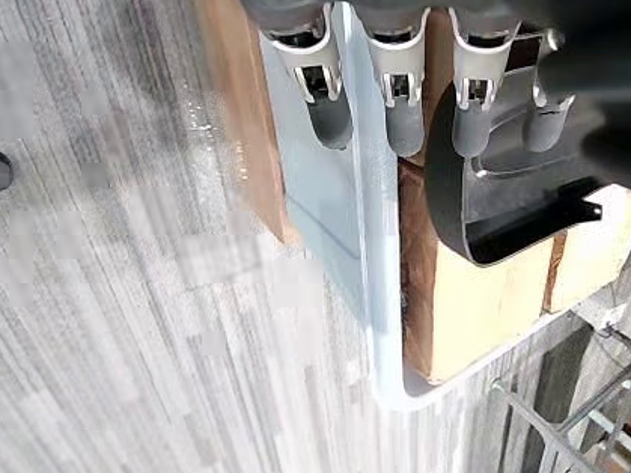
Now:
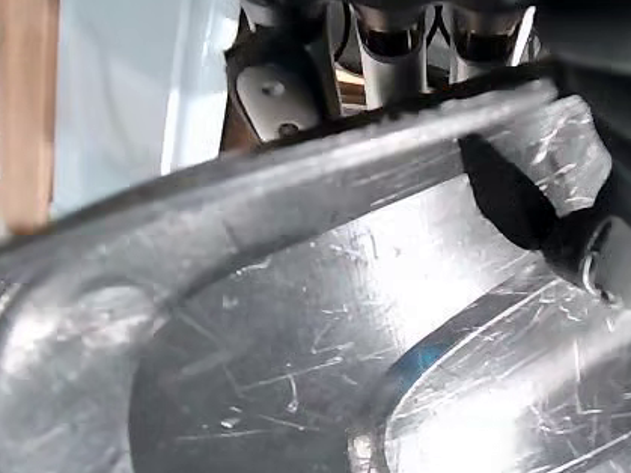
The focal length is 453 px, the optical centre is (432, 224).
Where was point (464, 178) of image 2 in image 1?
moved
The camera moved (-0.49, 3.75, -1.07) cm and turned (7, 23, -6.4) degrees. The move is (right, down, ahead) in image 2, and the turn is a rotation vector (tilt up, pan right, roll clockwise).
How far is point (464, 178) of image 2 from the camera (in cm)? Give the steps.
Match in image 1: it moved, so can't triangulate
Depth by eye ≈ 8.9 cm
